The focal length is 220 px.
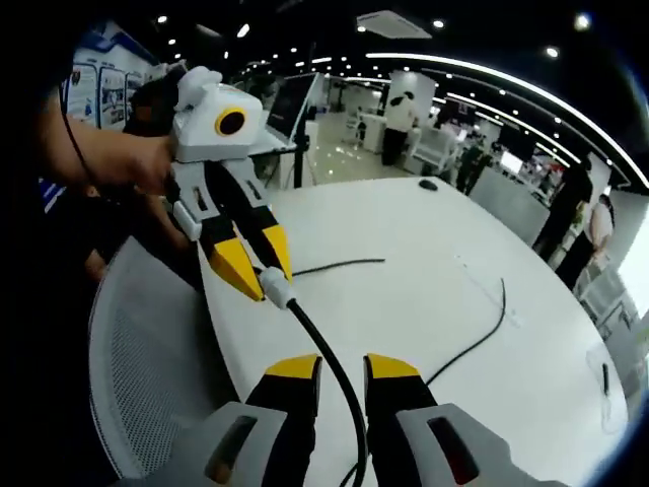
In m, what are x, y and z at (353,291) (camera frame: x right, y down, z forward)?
(0.038, 0.076, 0.404)

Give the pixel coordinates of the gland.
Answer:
[276,287]

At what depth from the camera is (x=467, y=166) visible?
2136 millimetres

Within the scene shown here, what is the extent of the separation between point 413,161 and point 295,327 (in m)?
3.493

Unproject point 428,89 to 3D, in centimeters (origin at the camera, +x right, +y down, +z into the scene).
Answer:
(249.7, -427.7, 403.5)

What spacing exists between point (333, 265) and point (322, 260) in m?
0.025

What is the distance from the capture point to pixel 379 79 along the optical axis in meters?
4.450

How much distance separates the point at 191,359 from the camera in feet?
0.781

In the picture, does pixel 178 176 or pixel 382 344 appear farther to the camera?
pixel 382 344

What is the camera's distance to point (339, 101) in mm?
4856

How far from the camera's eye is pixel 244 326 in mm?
312

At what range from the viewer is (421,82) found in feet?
12.664

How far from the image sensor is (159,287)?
25.4 centimetres

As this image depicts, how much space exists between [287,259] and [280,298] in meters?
0.038

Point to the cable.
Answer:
[327,351]

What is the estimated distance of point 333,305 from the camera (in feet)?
1.225

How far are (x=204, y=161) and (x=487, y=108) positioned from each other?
6.814 m

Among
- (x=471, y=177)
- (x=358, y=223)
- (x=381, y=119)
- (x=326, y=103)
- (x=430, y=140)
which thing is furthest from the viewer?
(x=326, y=103)

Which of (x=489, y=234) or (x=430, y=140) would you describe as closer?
(x=489, y=234)
